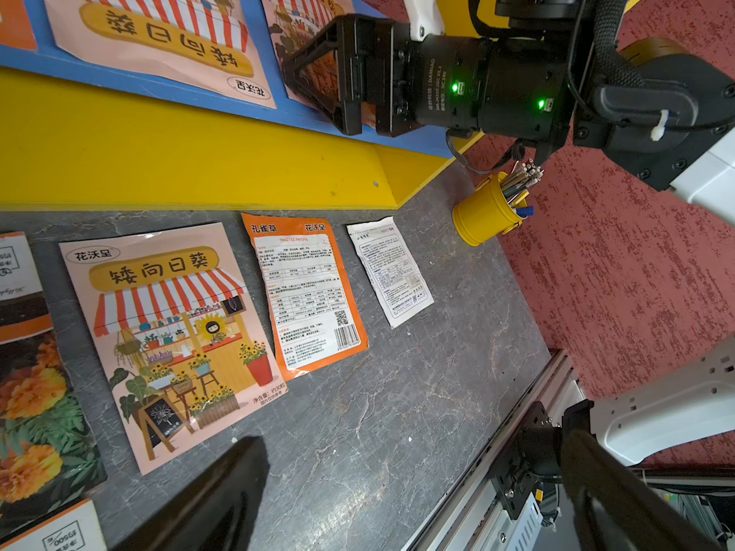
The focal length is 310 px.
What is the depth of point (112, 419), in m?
0.222
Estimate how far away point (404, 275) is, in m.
0.470
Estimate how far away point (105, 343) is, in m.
0.231
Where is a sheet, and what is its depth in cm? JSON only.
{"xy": [191, 370], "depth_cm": 26.0}
